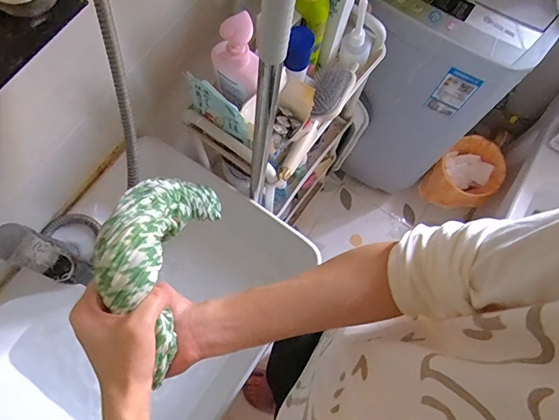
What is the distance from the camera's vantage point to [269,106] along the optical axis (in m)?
0.394

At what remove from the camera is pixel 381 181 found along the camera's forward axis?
1.197 metres

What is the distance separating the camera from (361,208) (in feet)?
4.222

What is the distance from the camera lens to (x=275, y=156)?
0.571 meters

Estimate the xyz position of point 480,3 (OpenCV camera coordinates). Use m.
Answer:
(0.327, -0.338, 0.653)

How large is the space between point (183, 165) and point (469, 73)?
50.8cm

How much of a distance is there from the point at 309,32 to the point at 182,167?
0.262 m

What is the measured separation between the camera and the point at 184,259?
64.6cm

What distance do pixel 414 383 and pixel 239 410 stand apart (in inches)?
36.41

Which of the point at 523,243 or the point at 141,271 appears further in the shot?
the point at 141,271

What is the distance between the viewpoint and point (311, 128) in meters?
0.591

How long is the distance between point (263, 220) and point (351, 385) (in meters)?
0.305

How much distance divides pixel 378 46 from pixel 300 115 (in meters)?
0.179

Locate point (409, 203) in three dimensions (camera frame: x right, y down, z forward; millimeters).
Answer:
(400, -20, 1236)

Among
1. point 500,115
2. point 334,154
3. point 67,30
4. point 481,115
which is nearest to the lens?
point 67,30

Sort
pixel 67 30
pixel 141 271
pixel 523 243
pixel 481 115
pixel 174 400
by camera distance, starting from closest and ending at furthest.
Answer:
1. pixel 523 243
2. pixel 141 271
3. pixel 67 30
4. pixel 174 400
5. pixel 481 115

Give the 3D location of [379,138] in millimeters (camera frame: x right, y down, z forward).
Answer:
(257, -182, 1025)

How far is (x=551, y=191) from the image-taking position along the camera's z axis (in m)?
1.018

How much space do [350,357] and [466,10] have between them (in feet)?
2.004

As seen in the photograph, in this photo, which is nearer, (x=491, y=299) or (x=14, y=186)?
(x=491, y=299)

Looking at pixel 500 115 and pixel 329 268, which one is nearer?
pixel 329 268

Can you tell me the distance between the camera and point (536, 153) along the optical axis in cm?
97.4

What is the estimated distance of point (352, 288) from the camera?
1.117ft
